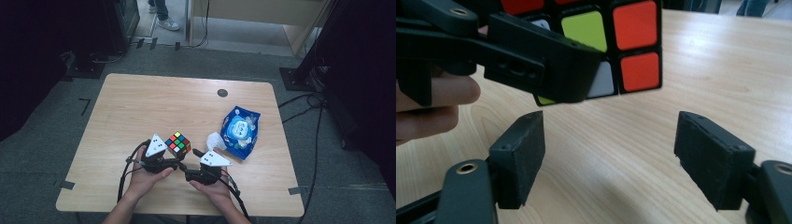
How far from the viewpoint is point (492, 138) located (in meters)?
0.216

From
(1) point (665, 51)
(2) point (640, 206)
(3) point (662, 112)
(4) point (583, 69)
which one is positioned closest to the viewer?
(4) point (583, 69)

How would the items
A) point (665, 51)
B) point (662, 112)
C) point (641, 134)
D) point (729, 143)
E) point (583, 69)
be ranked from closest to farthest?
1. point (583, 69)
2. point (729, 143)
3. point (641, 134)
4. point (662, 112)
5. point (665, 51)

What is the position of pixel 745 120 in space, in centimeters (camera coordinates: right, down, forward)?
(14.1, 0.7, 18.7)

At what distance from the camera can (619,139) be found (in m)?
0.190

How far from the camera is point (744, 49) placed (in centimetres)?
28.9

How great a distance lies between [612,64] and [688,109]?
0.550 ft

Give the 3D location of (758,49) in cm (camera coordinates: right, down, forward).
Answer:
(23.2, -8.7, 28.4)

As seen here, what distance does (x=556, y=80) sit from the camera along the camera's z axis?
61mm

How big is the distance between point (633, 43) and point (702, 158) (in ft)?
0.213

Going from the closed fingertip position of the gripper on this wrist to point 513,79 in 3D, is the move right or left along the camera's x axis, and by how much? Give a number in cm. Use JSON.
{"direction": "left", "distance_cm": 3.3}

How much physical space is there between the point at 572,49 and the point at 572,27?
1.3cm

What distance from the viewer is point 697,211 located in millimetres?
132

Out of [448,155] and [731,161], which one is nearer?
[731,161]

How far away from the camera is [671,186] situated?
14.7cm

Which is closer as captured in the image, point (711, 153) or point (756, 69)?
point (711, 153)

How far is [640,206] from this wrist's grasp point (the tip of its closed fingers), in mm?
69

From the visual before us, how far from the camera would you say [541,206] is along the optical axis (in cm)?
14.9

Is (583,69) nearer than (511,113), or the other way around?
(583,69)

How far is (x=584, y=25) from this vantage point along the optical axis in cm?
6.3

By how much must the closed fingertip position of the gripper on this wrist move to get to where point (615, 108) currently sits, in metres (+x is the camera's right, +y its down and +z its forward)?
(0.016, -0.010, 0.113)

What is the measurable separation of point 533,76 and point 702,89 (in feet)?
0.734

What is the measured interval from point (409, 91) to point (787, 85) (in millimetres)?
309

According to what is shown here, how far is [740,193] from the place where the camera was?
80 millimetres

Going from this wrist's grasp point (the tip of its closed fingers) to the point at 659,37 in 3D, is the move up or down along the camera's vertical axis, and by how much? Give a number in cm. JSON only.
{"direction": "up", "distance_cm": 3.0}

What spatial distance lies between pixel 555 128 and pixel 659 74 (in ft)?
0.527

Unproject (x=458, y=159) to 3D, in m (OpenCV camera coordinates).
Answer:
(-0.134, 0.047, 0.199)
